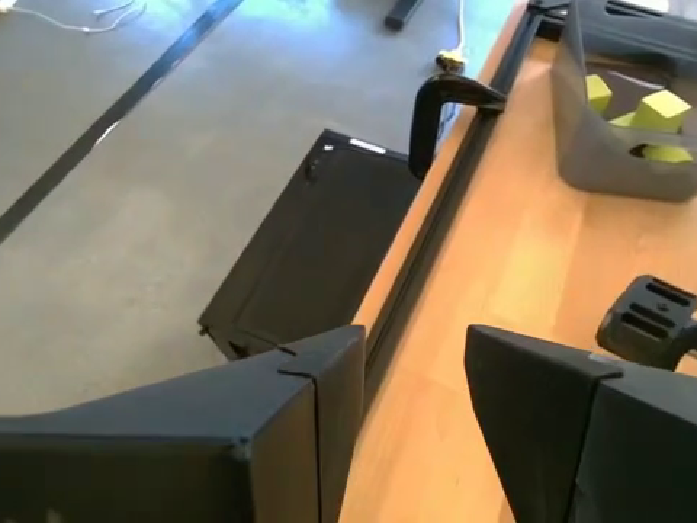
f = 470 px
For the spot at 614,491 and the spot at 565,221, whose distance to the camera is larger? -> The spot at 565,221
Find the depth of the spot at 371,45. -> 183.8 centimetres
How far is the spot at 71,170 from where the picture was taken? -> 152.5 centimetres
how much behind the spot at 649,227 is the spot at 299,140 -> 119.5 centimetres
the depth at the spot at 549,416? -> 7.4 centimetres
how far is the spot at 299,140 from the spot at 614,491 in real life -> 159.8 centimetres
